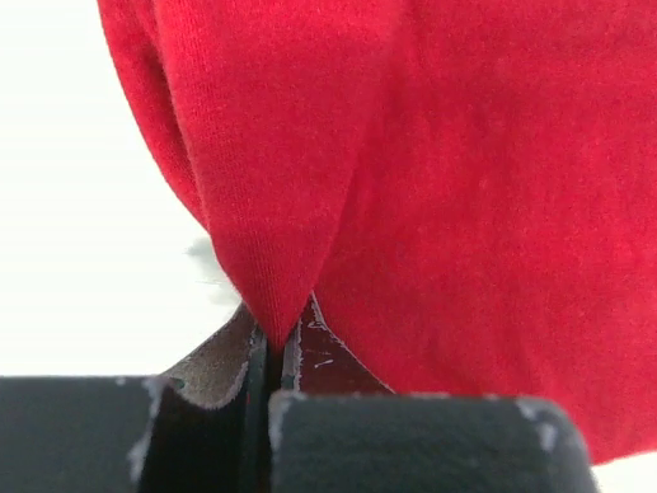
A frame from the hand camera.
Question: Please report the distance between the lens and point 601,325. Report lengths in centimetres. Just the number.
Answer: 21.0

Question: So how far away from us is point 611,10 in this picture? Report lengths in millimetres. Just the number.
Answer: 173

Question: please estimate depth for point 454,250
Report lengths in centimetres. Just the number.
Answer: 19.1

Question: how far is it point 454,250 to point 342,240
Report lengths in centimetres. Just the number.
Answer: 4.5

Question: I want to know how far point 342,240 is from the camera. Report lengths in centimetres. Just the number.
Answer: 17.9

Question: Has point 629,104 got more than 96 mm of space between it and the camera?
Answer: Yes

